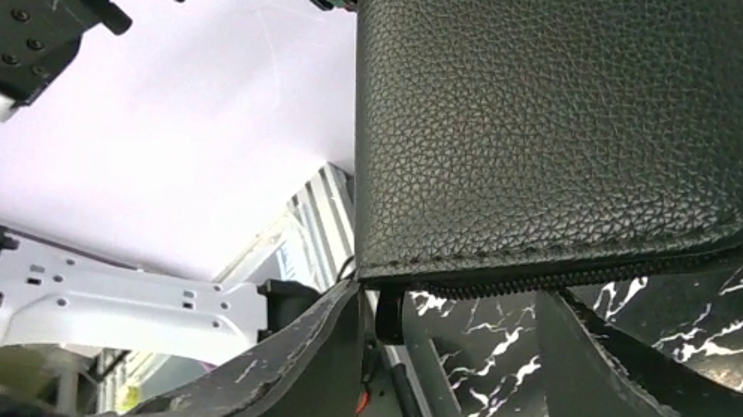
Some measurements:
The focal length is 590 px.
Is the black case at pixel <570, 118> positioned less than 40 mm from the arm's fingertips?
Answer:
nope
